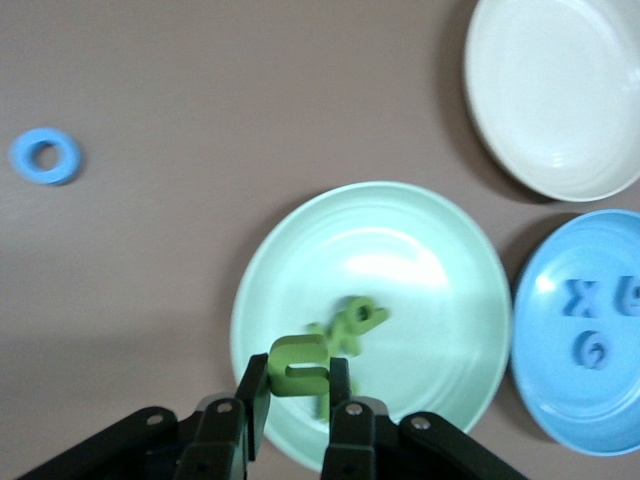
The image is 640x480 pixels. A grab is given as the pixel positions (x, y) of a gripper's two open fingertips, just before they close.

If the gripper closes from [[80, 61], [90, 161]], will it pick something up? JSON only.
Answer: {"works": false, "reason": "slips"}

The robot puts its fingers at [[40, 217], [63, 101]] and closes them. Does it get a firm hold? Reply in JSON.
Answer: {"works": true}

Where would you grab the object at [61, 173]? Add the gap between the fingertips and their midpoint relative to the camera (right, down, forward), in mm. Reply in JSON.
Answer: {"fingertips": [[27, 197], [74, 121]], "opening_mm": 54, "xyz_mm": [-165, -52, 234]}

